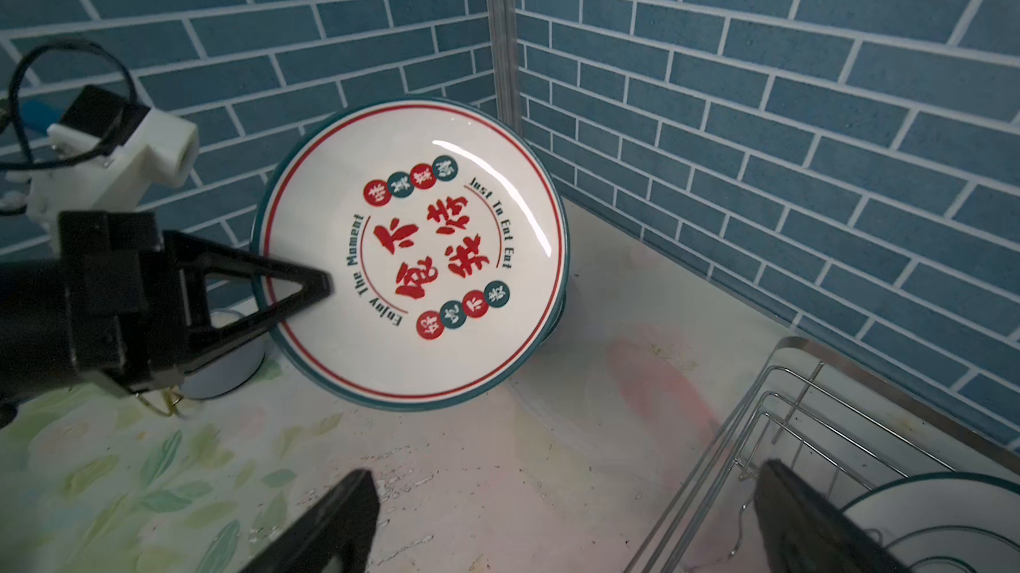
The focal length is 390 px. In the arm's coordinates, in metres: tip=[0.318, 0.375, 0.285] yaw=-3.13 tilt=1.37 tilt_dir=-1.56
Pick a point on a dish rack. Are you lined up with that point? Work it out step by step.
Dish rack: pixel (675, 556)
Where the gripper would land if lowered vertically: below the picture
Gap right in the picture ≈ 0.098 m
Gap up in the picture ≈ 0.066 m
Picture right, in the arm's axes = (cos(yaw), sin(yaw)) = (cos(-3.13), sin(-3.13)) = (-1.000, -0.012)
Picture up, in the arm's axes = (-sin(yaw), cos(yaw)) = (0.012, -1.000)
Move = gap right * picture right + gap up * picture up = 0.098 * (-1.000, -0.012) + 0.066 * (0.012, -1.000) = (-0.097, -0.067) m
Target = tip + move = (0.318, 0.375) + (-0.097, -0.067) = (0.221, 0.308) m
Distance to move = sqrt((-0.097)^2 + (-0.067)^2) = 0.118 m
Lined up (within 0.02 m)? 0.118 >= 0.02, so no
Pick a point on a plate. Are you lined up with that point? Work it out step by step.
Plate: pixel (411, 200)
Where the gripper would land if lowered vertically: below the picture
Gap right in the picture ≈ -0.098 m
Gap up in the picture ≈ 0.187 m
Picture right, in the arm's axes = (cos(yaw), sin(yaw)) = (cos(-3.13), sin(-3.13)) = (-1.000, -0.012)
Picture up, in the arm's axes = (-sin(yaw), cos(yaw)) = (0.012, -1.000)
Move = gap right * picture right + gap up * picture up = -0.098 * (-1.000, -0.012) + 0.187 * (0.012, -1.000) = (0.100, -0.186) m
Target = tip + move = (0.318, 0.375) + (0.100, -0.186) = (0.418, 0.189) m
Distance to move = sqrt(0.100^2 + (-0.186)^2) = 0.211 m
Lined up (within 0.02 m)? 0.211 >= 0.02, so no
